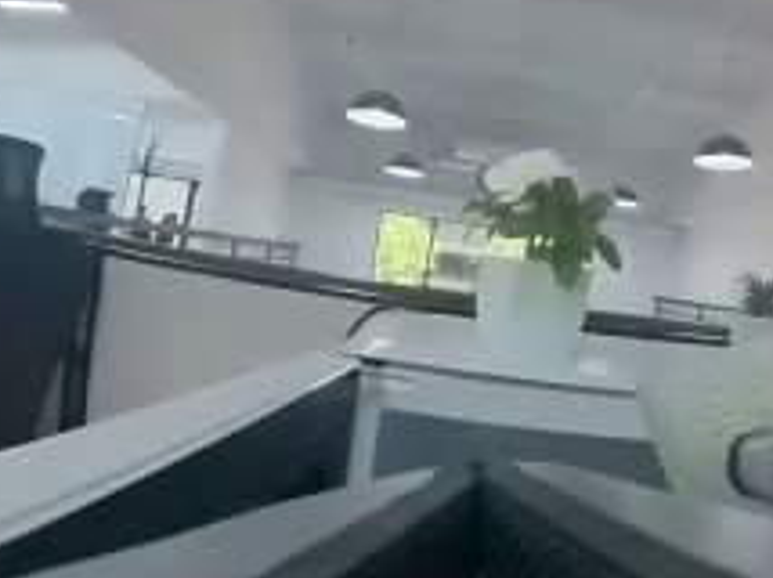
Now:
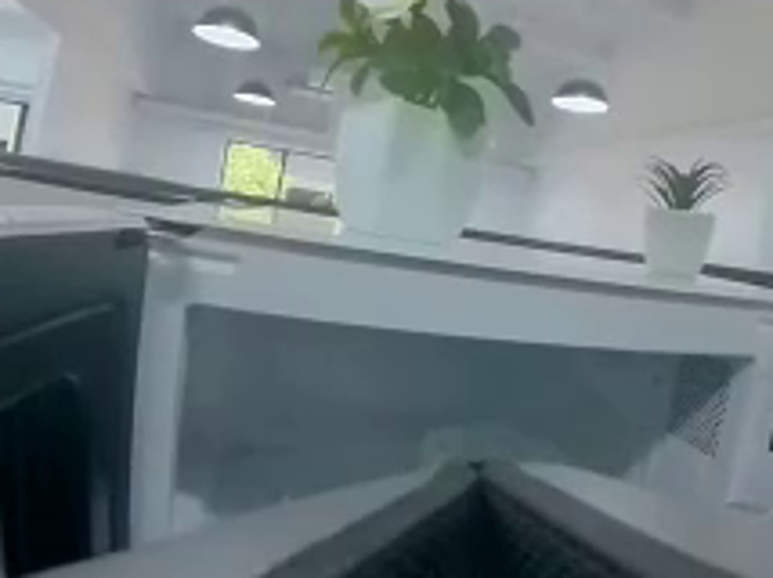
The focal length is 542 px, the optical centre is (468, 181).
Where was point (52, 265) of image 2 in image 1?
[323, 400]
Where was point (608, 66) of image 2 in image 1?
[751, 119]
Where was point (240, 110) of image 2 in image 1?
[391, 182]
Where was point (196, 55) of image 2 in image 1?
[350, 135]
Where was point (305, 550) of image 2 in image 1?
on the gripper
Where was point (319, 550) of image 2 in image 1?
on the gripper
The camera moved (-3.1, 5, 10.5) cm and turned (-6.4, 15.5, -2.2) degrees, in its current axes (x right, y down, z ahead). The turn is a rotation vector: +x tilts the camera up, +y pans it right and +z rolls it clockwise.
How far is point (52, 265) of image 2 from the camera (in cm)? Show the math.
Same point in image 1: (323, 400)
Lens distortion: too large to triangulate
Depth ≈ 10.9 cm
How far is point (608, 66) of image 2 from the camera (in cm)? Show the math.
Same point in image 1: (751, 119)
Lens distortion: too large to triangulate
Depth ≈ 546.2 cm
